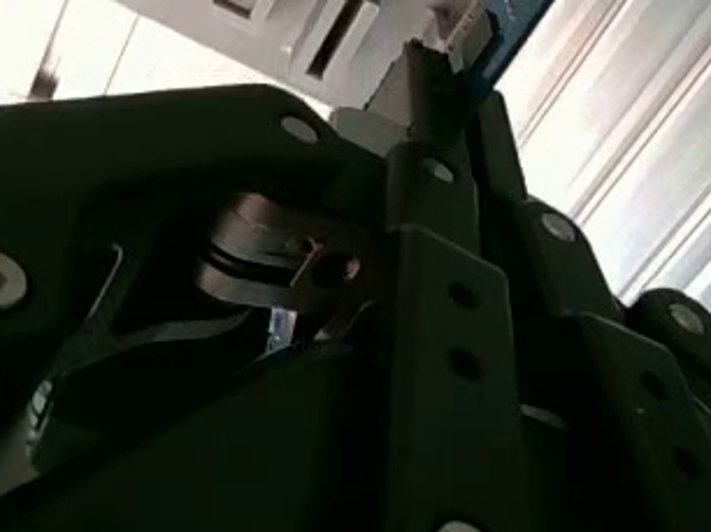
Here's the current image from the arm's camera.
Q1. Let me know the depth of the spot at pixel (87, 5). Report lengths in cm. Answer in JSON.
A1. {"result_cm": 30.8}

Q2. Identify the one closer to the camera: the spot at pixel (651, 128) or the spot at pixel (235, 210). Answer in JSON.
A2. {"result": "spot at pixel (235, 210)"}

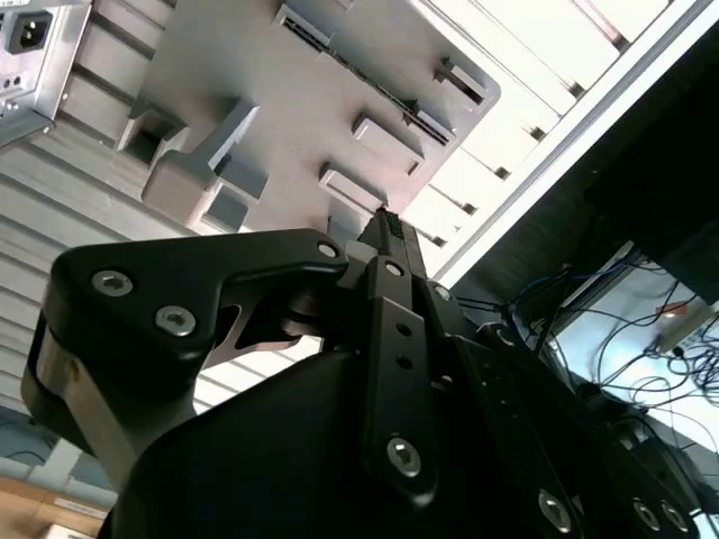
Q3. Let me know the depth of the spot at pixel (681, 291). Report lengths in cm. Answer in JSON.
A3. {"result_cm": 130.2}

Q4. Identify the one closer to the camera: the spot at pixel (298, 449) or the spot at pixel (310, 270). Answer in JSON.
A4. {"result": "spot at pixel (298, 449)"}

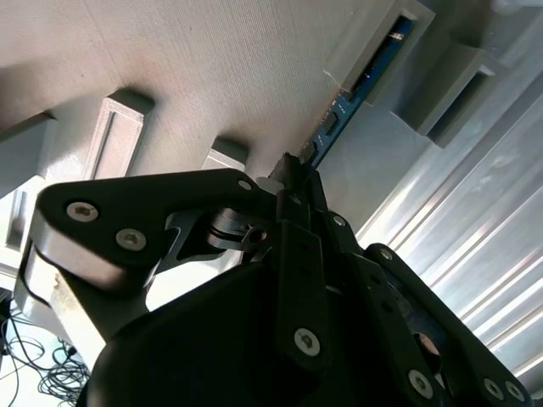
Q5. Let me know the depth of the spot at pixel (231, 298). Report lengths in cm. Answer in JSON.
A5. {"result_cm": 7.6}

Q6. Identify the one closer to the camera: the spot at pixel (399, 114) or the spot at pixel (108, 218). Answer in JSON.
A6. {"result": "spot at pixel (108, 218)"}

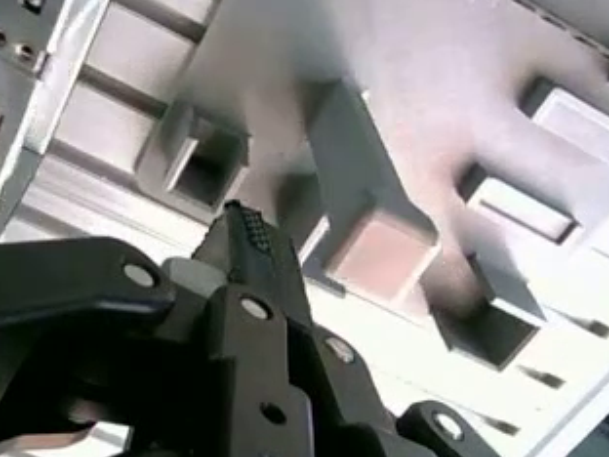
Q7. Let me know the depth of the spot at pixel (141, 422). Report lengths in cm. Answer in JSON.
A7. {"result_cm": 11.2}

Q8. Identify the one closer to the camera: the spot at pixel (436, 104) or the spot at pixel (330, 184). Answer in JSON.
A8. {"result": "spot at pixel (330, 184)"}

